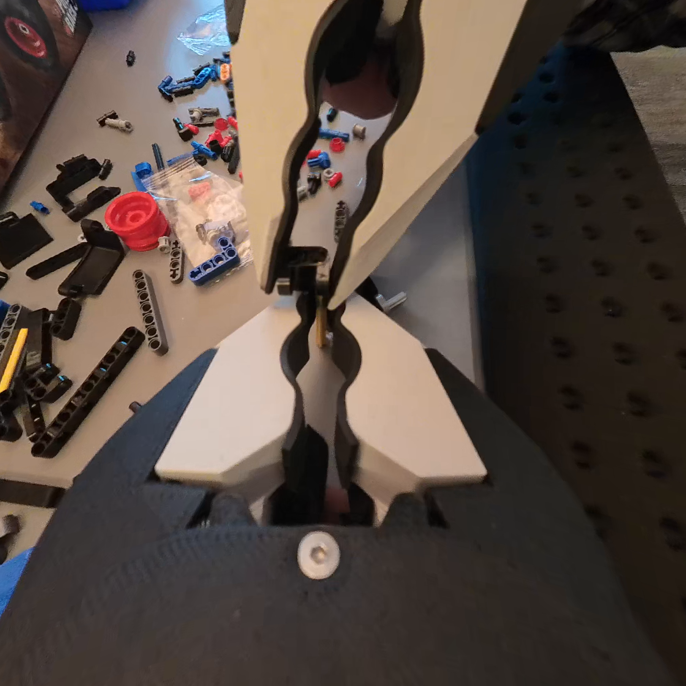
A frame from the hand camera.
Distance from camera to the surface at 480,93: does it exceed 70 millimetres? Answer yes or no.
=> yes
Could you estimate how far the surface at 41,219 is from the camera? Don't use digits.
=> two hundred fifteen millimetres
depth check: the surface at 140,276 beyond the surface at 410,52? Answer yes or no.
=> yes
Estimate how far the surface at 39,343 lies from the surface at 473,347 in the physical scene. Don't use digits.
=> two hundred twenty-six millimetres
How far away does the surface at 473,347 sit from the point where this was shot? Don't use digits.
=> one hundred seventy-four millimetres
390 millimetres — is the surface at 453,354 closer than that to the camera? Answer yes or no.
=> yes
